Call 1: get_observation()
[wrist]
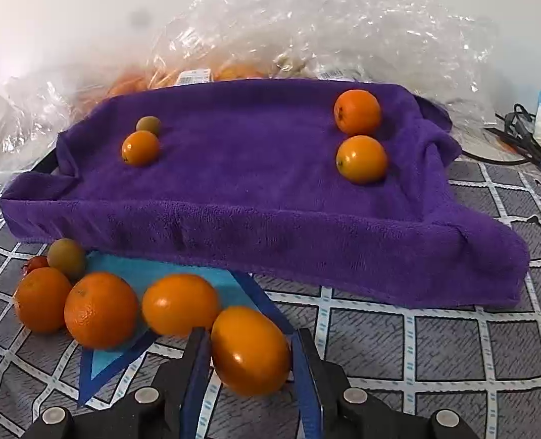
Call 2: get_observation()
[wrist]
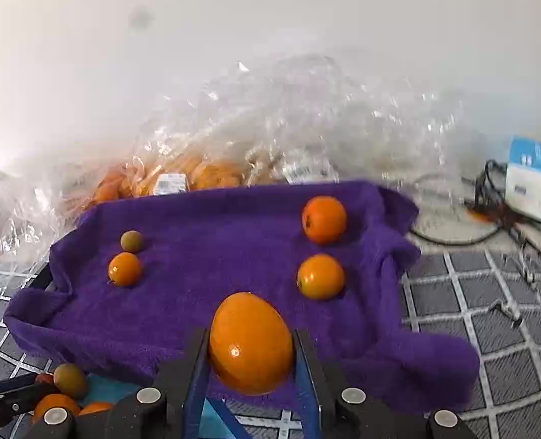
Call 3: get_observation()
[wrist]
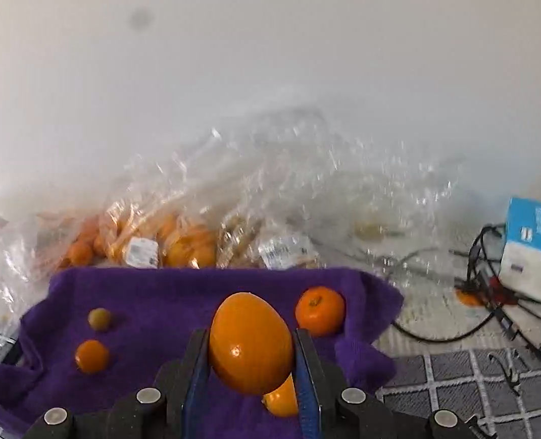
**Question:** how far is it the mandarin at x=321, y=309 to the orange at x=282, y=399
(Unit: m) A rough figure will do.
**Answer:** 0.08

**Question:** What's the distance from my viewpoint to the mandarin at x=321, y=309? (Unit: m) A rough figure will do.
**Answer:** 0.24

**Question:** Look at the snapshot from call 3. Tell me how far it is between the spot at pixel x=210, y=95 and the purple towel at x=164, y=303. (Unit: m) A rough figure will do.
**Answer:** 0.26

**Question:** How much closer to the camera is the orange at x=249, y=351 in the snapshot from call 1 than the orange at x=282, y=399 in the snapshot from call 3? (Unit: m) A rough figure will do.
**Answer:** 0.08

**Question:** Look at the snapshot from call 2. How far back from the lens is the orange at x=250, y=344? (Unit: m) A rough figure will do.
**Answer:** 0.10

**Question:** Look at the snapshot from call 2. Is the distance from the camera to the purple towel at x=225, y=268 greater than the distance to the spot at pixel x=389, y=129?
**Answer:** nope

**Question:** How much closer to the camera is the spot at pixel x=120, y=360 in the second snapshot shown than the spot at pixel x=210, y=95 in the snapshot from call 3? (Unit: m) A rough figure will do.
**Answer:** 0.20

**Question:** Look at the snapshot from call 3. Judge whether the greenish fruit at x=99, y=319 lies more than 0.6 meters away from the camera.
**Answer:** nope

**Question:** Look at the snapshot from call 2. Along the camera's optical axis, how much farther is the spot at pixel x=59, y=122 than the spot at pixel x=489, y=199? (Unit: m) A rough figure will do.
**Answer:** 0.19

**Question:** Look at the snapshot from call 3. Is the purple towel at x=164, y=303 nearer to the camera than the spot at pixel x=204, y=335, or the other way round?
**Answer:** spot at pixel x=204, y=335

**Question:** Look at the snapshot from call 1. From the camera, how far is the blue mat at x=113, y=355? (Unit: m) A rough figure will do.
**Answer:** 0.13

